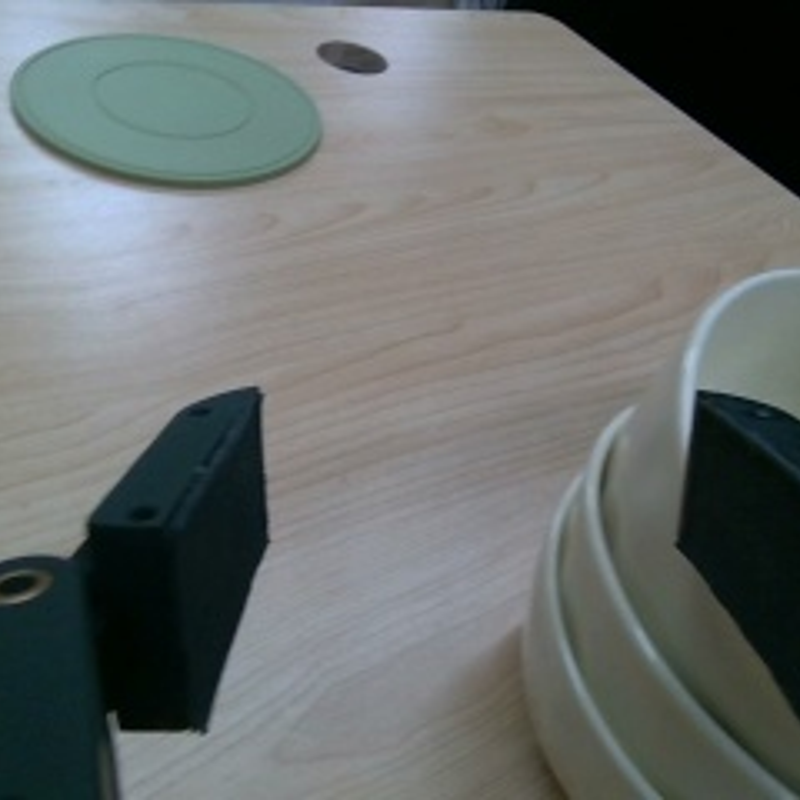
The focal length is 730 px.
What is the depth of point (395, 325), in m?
0.317
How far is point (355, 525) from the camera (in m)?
0.245
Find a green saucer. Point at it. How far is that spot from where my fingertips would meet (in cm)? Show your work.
Where the fingertips would meet: pixel (475, 448), depth ~ 11.4 cm
Green saucer: pixel (155, 108), depth ~ 38.0 cm
Forward = object depth - fingertip depth = 38.0 - 11.4 = 26.6 cm
Right of the fingertips ~ -14.6 cm
Down from the fingertips ~ -16.2 cm
Distance = sqrt(forward**2 + right**2 + down**2) = sqrt(26.6**2 + (-14.6)**2 + (-16.2)**2) = 34.4 cm
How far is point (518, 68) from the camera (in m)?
0.548
